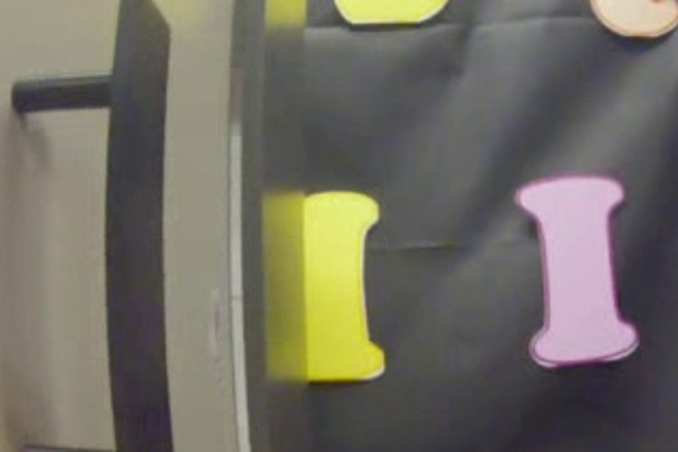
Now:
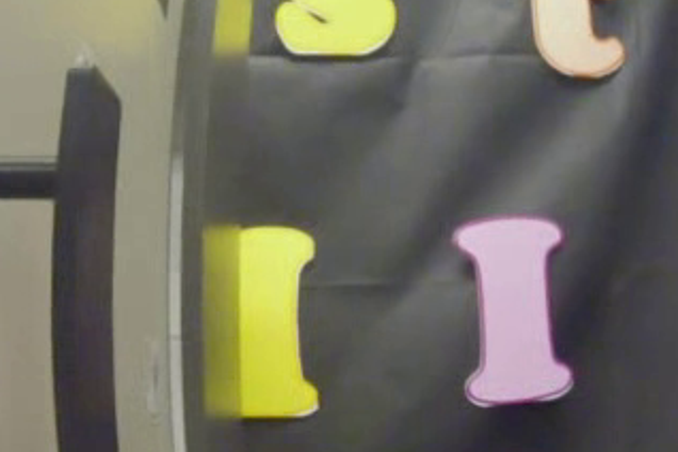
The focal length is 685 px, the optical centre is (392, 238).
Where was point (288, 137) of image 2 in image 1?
[348, 104]
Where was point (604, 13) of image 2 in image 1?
out of view
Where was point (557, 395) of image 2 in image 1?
[622, 355]
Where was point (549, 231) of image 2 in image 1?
[610, 190]
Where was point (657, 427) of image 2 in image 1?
out of view
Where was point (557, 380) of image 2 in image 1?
[622, 340]
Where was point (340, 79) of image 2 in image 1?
[397, 46]
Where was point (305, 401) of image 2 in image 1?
[372, 364]
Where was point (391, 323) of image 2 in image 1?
[456, 284]
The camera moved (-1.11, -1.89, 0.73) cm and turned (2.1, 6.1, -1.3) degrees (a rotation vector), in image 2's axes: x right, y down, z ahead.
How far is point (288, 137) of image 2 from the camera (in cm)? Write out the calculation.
Same point in image 1: (348, 104)
Lens distortion: too large to triangulate
Depth ≈ 84.4 cm
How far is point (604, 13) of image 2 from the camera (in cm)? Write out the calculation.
Same point in image 1: out of view, so can't triangulate
Depth ≈ 86.9 cm
